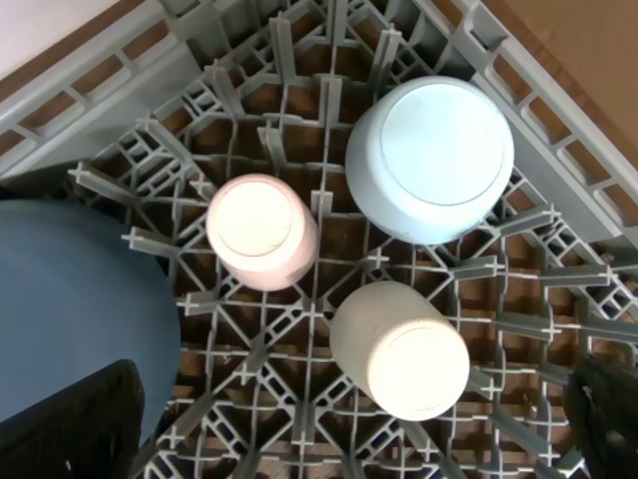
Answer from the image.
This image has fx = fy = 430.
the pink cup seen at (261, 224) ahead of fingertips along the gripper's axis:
0.157 m
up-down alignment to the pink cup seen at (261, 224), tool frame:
down by 0.025 m
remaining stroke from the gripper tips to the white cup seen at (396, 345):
0.111 m
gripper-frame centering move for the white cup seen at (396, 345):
right by 0.025 m, down by 0.074 m
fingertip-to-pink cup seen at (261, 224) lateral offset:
left by 0.050 m
